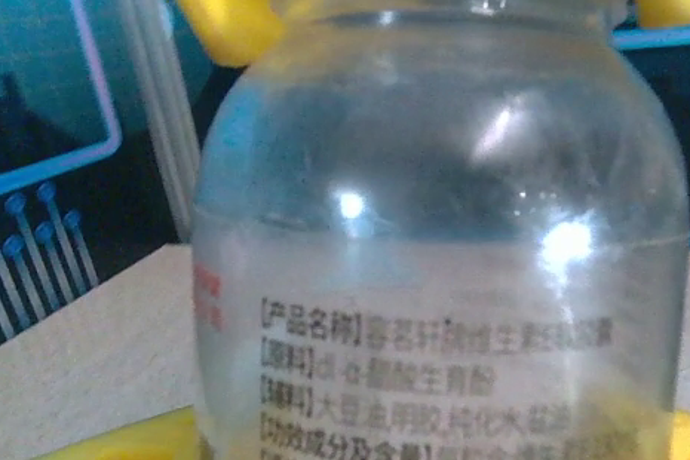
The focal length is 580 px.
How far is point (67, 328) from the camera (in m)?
0.581
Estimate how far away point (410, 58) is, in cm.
5.2
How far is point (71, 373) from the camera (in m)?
0.501
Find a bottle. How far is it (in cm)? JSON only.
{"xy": [442, 202], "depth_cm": 4.9}
